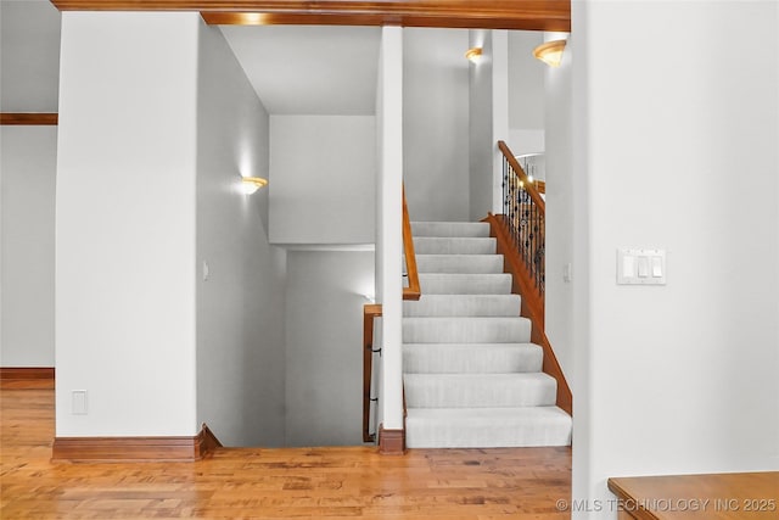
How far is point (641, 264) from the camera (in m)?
1.777
